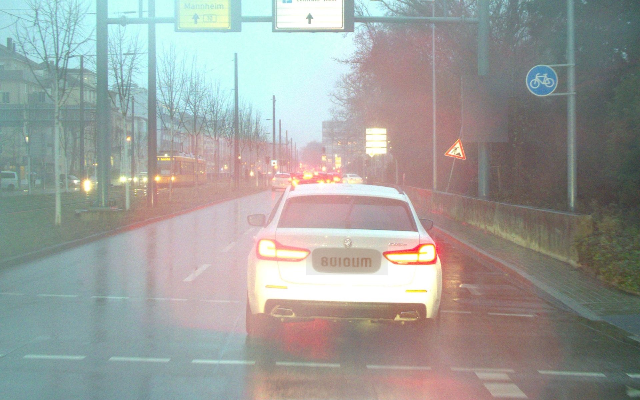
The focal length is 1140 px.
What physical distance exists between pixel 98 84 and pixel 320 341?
24.0 meters

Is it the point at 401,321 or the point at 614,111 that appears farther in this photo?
the point at 614,111

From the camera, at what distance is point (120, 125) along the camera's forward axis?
107 feet

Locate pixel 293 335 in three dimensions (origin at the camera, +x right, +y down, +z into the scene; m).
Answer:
(-0.21, 1.17, 9.63)

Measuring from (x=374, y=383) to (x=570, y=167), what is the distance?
18526 millimetres

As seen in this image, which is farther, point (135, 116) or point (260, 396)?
point (135, 116)

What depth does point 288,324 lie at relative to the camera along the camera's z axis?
971 centimetres

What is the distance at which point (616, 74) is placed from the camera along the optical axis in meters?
25.0

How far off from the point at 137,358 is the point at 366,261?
2.11m

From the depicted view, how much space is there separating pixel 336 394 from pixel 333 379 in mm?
152

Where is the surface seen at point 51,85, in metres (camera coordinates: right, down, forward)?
(-6.49, -2.67, 27.89)

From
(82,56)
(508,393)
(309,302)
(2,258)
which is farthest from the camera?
(82,56)

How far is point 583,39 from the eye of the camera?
21643 mm

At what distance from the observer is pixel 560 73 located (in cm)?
2179

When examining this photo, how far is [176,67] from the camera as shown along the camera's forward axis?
107 ft

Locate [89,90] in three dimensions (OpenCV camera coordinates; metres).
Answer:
(-5.66, -2.60, 28.30)

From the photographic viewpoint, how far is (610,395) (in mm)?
8901

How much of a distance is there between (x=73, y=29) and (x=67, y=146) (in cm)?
289

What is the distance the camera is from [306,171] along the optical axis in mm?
9801

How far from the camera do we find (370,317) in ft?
31.8

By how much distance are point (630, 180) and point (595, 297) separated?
9.45 ft

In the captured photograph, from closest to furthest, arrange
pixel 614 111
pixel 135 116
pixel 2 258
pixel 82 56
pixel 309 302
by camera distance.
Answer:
1. pixel 309 302
2. pixel 2 258
3. pixel 614 111
4. pixel 82 56
5. pixel 135 116

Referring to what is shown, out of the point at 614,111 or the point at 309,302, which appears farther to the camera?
the point at 614,111
